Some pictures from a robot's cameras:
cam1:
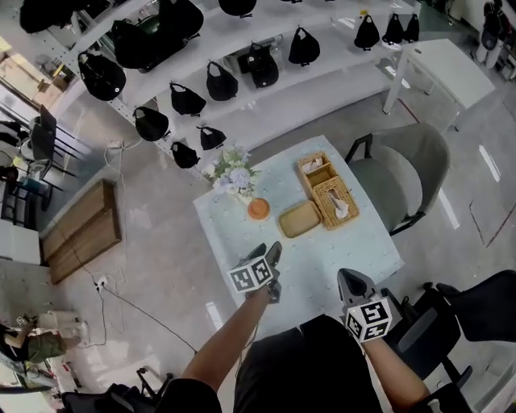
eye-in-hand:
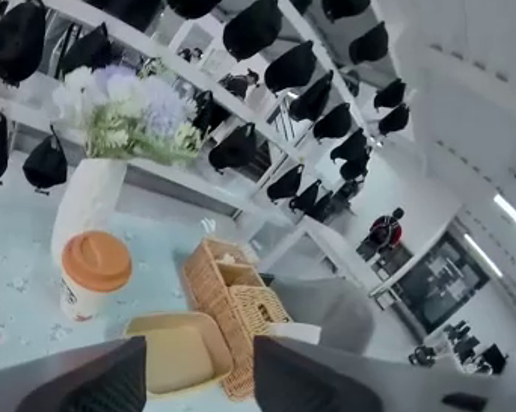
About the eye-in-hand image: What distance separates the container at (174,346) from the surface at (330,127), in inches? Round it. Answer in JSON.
{"value_in": 50}

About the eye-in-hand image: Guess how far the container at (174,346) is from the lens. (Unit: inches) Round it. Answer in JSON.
{"value_in": 12}

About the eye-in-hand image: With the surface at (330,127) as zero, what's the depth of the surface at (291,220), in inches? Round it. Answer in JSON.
{"value_in": 18}

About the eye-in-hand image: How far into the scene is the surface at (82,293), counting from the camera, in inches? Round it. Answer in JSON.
{"value_in": 8}

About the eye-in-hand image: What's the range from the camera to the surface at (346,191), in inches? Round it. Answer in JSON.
{"value_in": 192}

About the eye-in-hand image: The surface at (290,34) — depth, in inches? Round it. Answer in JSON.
{"value_in": 36}

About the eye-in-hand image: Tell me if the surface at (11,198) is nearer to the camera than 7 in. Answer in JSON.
{"value": false}

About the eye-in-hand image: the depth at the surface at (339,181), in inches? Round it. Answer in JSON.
{"value_in": 70}

